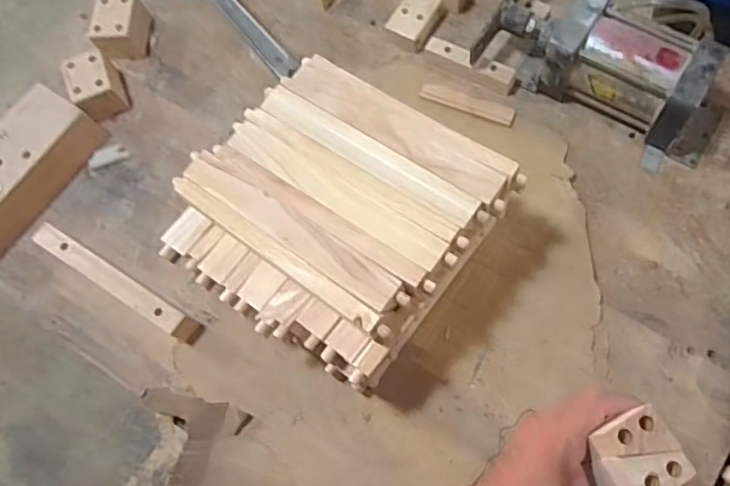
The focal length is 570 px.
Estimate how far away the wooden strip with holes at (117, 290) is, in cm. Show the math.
Opposite edges: (36, 230), (197, 338)
Real size ≈ 23.3 cm
Apparent size = sqrt((197 - 36)^2 + (338 - 230)^2) = 194 px
Distance = focal length * real size / apparent size = 570 * 23.3 / 194 = 68.5 cm
